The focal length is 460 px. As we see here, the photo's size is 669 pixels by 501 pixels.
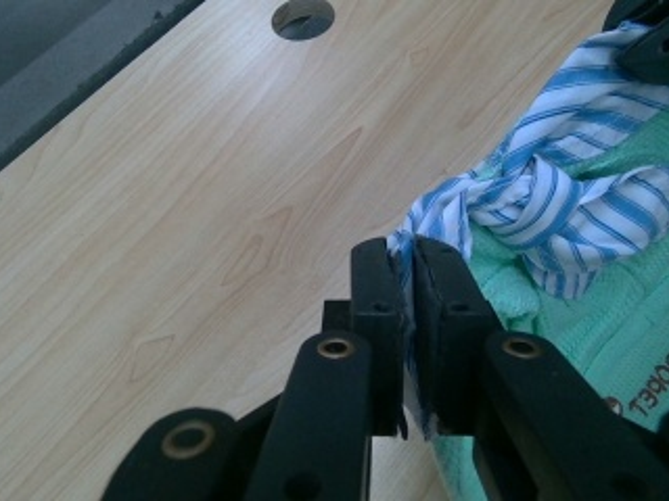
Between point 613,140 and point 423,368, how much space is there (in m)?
0.080

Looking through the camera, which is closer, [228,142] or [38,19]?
[228,142]

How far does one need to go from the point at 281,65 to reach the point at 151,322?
19.8cm

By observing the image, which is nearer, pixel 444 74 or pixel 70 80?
pixel 444 74

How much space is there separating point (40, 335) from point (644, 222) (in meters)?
0.292

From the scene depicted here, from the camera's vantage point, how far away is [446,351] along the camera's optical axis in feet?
0.241

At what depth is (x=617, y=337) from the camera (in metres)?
0.197

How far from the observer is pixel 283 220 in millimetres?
273

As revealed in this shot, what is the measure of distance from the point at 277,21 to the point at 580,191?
31.2 centimetres

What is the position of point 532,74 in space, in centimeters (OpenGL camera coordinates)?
(13.2, 11.8, -29.5)

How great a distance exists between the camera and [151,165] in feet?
0.996

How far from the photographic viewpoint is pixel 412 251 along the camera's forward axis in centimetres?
9.4

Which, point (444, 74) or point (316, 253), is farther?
point (444, 74)

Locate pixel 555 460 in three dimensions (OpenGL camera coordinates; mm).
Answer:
(24, -23, -48)

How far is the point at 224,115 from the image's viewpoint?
1.031ft

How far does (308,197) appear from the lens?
0.910 feet

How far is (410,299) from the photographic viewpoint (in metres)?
0.096
